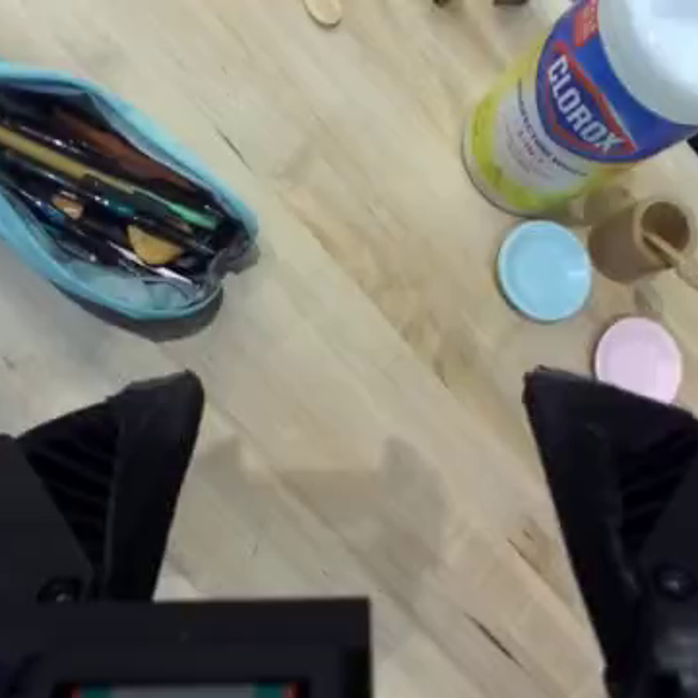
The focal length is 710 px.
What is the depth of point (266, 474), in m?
0.49
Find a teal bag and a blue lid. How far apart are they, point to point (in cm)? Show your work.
Teal bag: at (146, 299), depth: about 41.6 cm
Blue lid: at (541, 258), depth: about 55.6 cm
Difference in the image plane: about 27.1 cm
Depth difference = 55.6 - 41.6 = 14.0 cm
Total distance = sqrt(difference in the image plane^2 + depth difference^2) = sqrt(27.1^2 + 14.0^2) = 30.5 cm
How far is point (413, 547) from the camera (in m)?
0.52
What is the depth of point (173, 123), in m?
0.50
